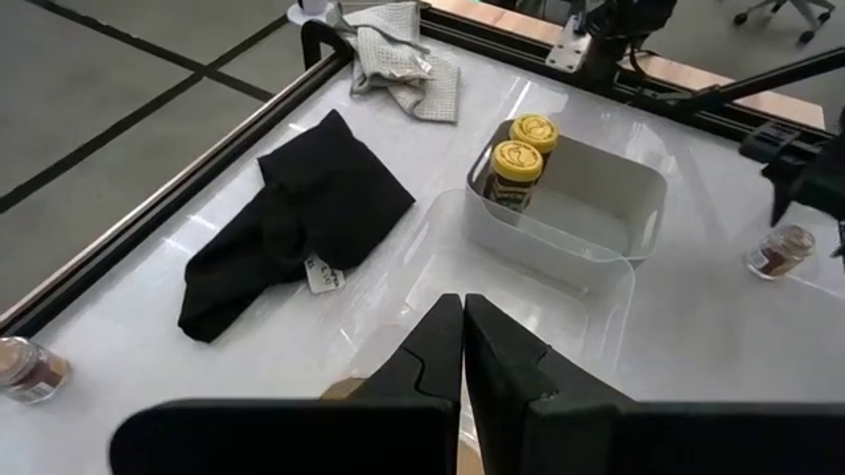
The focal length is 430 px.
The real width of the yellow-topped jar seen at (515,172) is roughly 5cm.
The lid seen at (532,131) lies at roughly 44cm from the camera.
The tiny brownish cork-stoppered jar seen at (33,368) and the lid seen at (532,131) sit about 49cm from each other.
